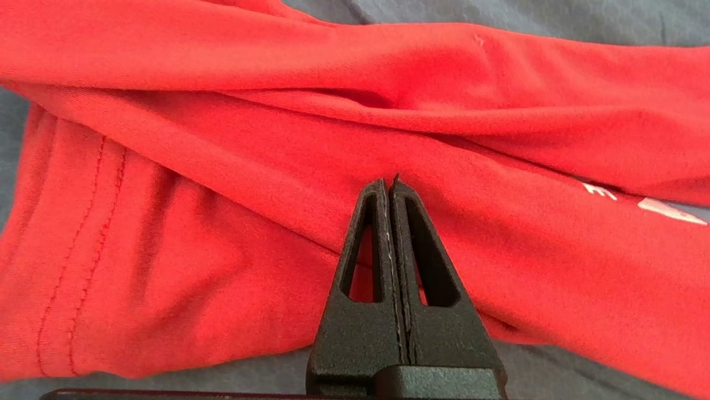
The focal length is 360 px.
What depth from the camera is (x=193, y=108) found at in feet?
0.428

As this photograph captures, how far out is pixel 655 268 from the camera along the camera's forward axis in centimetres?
13.8

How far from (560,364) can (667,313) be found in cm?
4.6

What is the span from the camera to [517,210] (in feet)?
0.431

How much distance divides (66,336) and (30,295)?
0.68 inches

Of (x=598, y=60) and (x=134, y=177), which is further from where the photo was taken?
(x=598, y=60)

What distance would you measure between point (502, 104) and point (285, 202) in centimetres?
9.6

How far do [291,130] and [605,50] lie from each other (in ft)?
0.480

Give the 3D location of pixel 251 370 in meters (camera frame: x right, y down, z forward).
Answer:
(-0.035, 0.055, 0.118)

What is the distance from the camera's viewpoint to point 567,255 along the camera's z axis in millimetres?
133

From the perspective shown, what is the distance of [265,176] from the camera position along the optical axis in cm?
12.2

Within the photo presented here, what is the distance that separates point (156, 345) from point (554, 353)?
0.469 ft

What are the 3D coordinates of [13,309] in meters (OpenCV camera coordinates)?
(-0.100, 0.031, 0.104)

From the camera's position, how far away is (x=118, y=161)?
12.3 centimetres

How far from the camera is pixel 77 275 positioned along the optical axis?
0.108m

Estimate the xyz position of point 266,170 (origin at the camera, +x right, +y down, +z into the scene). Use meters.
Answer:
(-0.031, -0.011, 0.124)

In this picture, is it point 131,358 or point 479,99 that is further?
point 479,99

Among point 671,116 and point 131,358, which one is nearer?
point 131,358

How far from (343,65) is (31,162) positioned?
11.3cm

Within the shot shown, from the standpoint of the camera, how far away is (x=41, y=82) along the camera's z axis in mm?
114

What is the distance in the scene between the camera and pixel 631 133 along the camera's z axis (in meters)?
0.143
